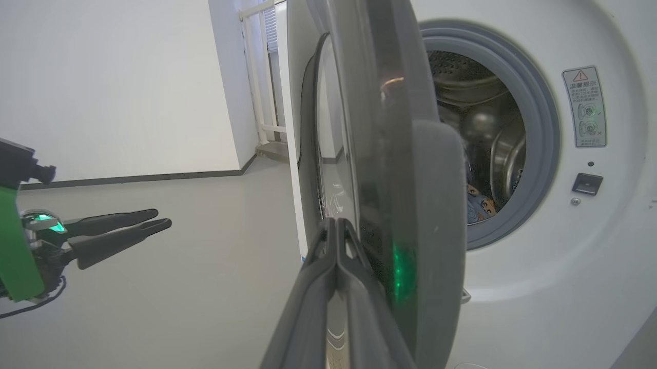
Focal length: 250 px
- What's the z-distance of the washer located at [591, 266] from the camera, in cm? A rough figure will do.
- 26 centimetres
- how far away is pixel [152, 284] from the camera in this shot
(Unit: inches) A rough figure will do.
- 30 inches
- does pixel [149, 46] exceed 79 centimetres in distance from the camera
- yes
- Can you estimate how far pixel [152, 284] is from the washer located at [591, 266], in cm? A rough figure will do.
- 98 centimetres
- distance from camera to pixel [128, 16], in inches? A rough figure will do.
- 52 inches
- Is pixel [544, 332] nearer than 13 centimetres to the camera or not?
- no
